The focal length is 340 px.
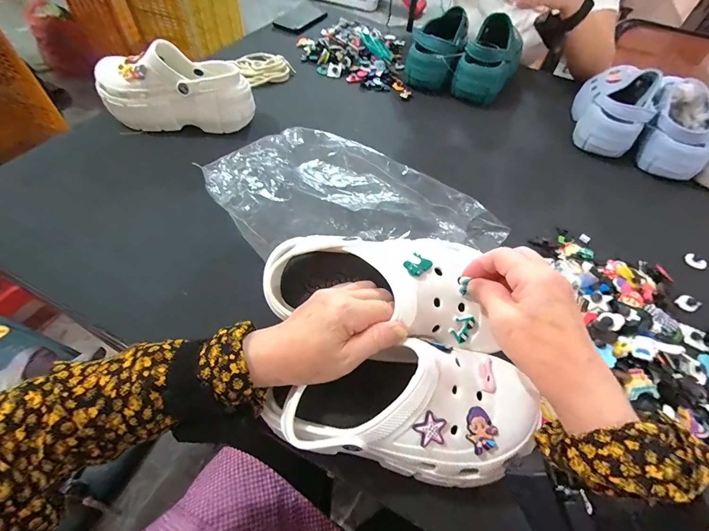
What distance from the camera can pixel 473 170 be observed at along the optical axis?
2.011ft

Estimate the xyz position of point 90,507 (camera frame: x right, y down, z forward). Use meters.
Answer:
(-0.427, 0.393, 0.544)

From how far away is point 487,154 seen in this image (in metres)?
0.63

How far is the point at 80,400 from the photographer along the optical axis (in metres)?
0.24

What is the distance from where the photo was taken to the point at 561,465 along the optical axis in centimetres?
20.6

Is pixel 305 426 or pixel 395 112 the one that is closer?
pixel 305 426

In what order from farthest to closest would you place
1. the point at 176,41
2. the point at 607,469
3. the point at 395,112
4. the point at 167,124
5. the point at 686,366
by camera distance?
the point at 176,41 → the point at 395,112 → the point at 167,124 → the point at 686,366 → the point at 607,469

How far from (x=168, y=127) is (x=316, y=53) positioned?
40.5 centimetres

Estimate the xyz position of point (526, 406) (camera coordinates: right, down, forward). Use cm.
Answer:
(14.1, 11.5, 27.4)

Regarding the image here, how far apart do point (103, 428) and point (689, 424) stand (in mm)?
524

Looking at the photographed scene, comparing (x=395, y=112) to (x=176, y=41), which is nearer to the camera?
(x=395, y=112)

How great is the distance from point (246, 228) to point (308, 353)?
215 mm

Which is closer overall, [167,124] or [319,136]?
[319,136]

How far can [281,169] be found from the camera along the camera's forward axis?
1.415ft

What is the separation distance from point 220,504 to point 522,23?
122.8 centimetres

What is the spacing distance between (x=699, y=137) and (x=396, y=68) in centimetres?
58.2

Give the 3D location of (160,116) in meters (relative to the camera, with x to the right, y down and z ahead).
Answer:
(-0.318, -0.244, 0.550)

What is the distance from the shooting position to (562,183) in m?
0.59

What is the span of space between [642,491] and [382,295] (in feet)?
0.63

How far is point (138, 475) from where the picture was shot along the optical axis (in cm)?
91.6

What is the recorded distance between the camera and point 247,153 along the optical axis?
0.43 metres

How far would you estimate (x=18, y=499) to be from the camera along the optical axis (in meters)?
0.22

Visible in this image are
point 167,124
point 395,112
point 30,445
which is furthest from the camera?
point 395,112
